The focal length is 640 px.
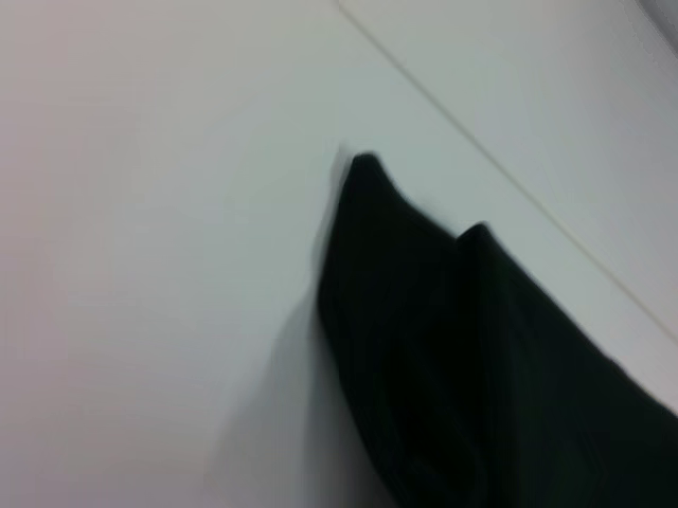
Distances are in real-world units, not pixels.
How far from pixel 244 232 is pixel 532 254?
0.201 meters

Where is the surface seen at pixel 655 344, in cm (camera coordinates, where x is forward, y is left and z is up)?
(43.7, -21.7, -5.8)

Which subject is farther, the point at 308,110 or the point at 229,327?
the point at 308,110

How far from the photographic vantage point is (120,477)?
16.9cm

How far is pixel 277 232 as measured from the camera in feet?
0.792

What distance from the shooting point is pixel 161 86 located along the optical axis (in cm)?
23.1

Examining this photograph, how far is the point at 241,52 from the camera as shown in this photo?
26.8 centimetres

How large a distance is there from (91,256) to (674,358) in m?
0.408

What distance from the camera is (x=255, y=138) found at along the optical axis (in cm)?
25.4

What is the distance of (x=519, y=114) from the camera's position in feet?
1.411

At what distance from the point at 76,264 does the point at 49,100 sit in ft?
0.177

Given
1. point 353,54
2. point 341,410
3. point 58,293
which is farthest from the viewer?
point 353,54

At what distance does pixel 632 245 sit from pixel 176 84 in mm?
373

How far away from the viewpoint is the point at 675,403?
1.379 feet

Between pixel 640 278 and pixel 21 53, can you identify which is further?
pixel 640 278

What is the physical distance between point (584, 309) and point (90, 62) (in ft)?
0.990

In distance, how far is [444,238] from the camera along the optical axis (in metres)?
0.298

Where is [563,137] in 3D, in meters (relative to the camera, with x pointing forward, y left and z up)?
(0.467, -0.166, 0.087)

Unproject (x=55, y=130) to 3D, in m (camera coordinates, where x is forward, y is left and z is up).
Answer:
(0.196, 0.083, 0.038)

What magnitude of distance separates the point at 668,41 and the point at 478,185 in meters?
0.645

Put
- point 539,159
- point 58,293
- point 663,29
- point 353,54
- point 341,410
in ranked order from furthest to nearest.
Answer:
1. point 663,29
2. point 539,159
3. point 353,54
4. point 341,410
5. point 58,293

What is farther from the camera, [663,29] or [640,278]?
[663,29]

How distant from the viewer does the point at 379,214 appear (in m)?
0.283
